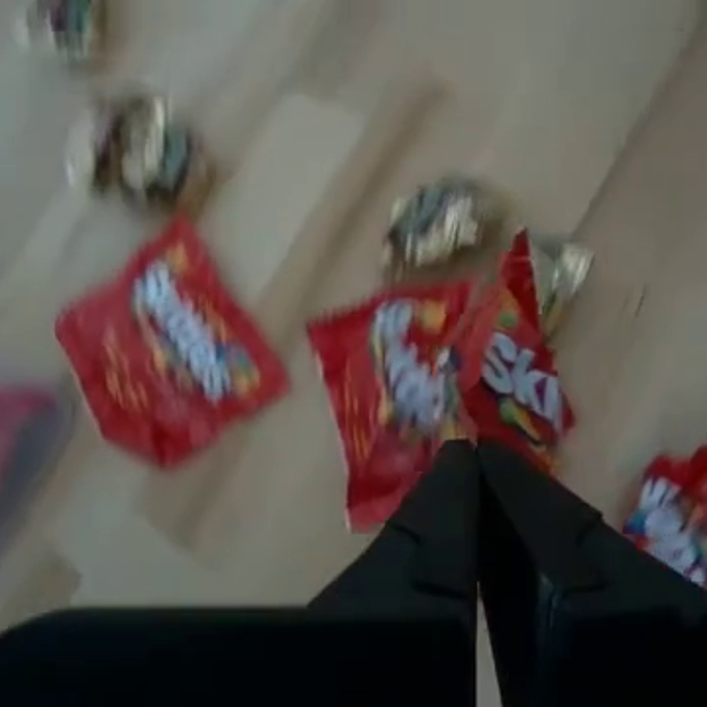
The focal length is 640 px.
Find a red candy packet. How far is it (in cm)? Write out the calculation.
Position in the image: (179, 372)
Edges: (87, 402), (236, 303)
Size in pixels = sqrt((236 - 87)^2 + (402 - 303)^2) = 179 px
Physical size ≈ 6.6 cm
Depth = focal length * physical size / size in pixels = 640 * 6.6 / 179 = 23.6 cm
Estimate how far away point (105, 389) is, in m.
0.235
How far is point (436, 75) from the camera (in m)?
0.252
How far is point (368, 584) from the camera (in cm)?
6.1
